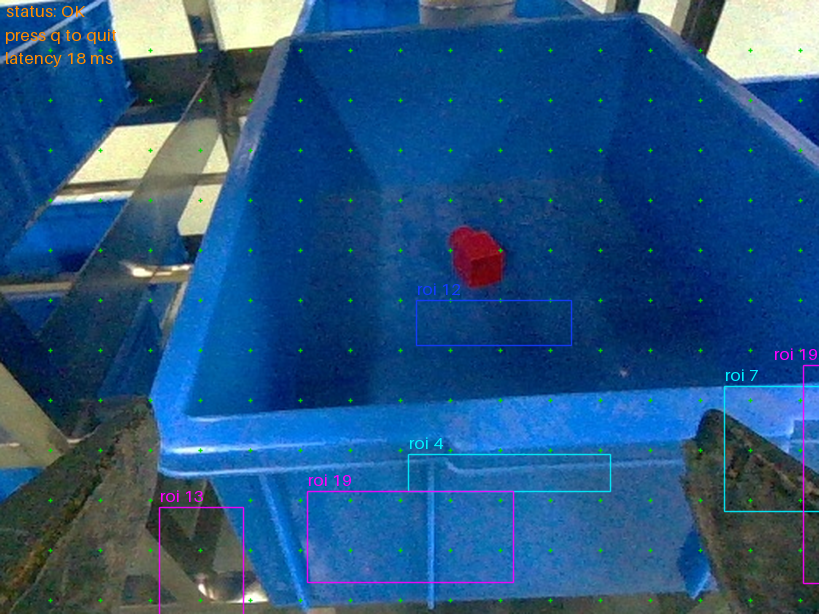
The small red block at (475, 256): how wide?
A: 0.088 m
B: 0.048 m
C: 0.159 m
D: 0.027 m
B
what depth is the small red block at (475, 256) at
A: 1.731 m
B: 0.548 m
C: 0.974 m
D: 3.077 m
B
